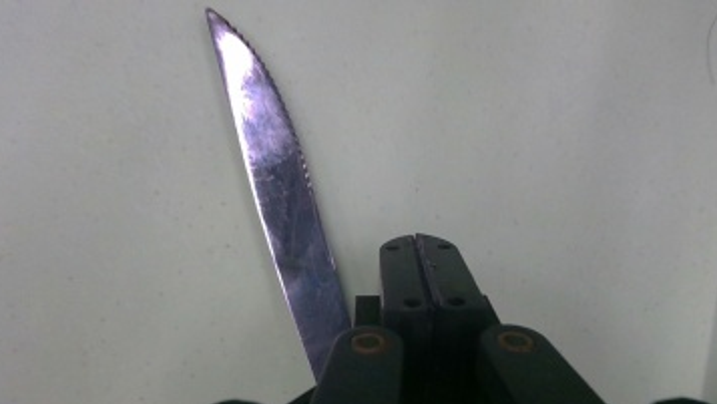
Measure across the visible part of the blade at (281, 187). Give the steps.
Physical size ≈ 1.6 cm
Endpoints: (253, 196), (307, 180)
Size in pixels = √((307 − 253)² + (196 − 180)²) = 56 px
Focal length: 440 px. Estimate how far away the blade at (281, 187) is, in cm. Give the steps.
Distance from the camera = focal length × physical size ÷ size in pixels = 440 × 1.6 ÷ 56 = 12.6 cm
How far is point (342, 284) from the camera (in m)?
0.108
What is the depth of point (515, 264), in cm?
13.3
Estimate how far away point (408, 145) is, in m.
0.135
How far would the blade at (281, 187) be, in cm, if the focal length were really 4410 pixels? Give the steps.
Distance from the camera = focal length × physical size ÷ size in pixels = 4410 × 1.6 ÷ 56 = 126.0 cm
